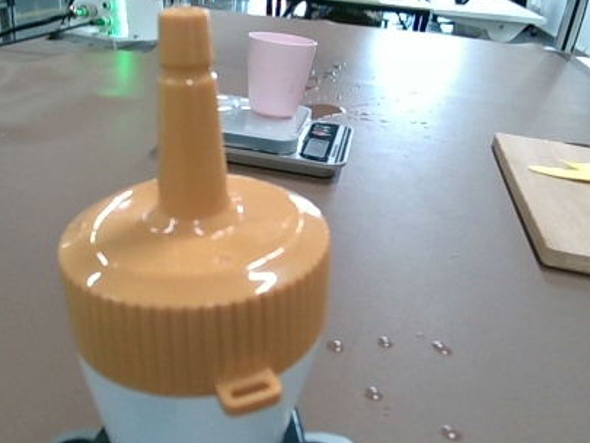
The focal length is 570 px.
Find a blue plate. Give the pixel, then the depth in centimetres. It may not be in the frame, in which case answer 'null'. null
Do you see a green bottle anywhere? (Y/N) N.
How much farther off is the spot at pixel [482, 226] than the bottle @ [197, 277]? In centimetres, please. Reply in plain English. It may not be in the frame, in which case answer 'null'. Roughly 44.4 centimeters farther from the camera.
Distance from the spot at pixel [235, 300] to the spot at pixel [235, 91]? In centimetres, please. Reply in plain English. About 81.8 centimeters apart.
How far back from the lens is the spot at pixel [238, 353]? In centimetres, please. Reply in plain English. Its depth is about 8.8 centimeters.
